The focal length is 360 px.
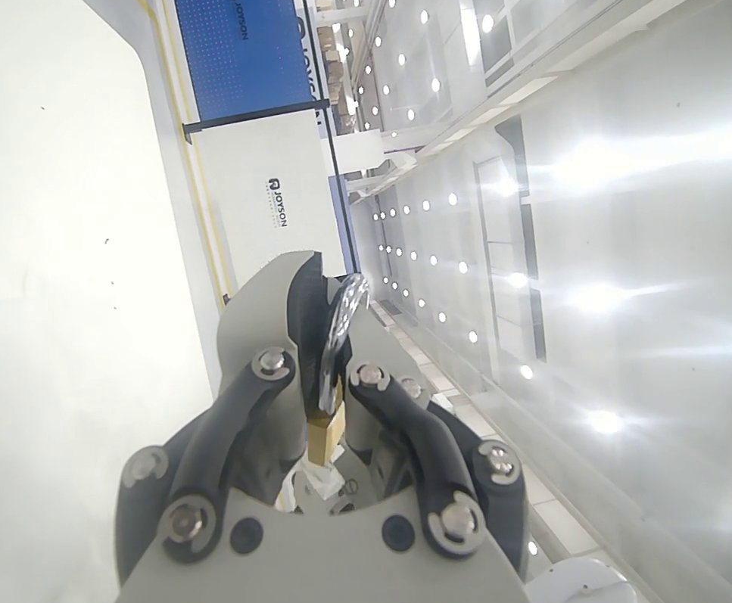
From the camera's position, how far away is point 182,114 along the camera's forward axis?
2.662 metres

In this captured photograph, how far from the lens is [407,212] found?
10486 millimetres

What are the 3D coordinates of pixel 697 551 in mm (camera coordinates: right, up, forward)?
(4779, -3598, 5169)

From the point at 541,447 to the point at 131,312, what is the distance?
28.763 ft

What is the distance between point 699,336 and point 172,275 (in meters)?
6.145

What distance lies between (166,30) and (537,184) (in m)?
6.037

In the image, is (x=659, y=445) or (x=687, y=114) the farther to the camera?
(x=659, y=445)

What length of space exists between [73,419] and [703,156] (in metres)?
5.990

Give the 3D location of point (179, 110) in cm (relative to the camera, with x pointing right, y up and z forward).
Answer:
(-147.5, 151.5, 265.2)

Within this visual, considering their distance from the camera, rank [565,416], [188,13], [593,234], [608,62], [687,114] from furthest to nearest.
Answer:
[565,416], [593,234], [608,62], [687,114], [188,13]

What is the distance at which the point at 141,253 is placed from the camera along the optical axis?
0.435 meters

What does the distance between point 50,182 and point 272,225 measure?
2777 millimetres

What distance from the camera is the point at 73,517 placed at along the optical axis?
253mm

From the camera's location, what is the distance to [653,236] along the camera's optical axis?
4915 mm

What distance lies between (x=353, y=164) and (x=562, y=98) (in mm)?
4823

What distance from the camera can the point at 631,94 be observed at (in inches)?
185.96

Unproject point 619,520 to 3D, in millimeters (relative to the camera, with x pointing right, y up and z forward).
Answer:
(4362, -3764, 6375)

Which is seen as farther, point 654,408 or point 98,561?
point 654,408

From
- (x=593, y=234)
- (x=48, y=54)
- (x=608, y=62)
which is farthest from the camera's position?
(x=593, y=234)

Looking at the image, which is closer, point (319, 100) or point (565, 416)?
point (319, 100)

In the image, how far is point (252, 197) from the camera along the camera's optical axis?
9.467ft

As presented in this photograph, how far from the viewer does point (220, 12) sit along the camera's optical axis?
2550 mm

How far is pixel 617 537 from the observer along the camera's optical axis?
6.494 m
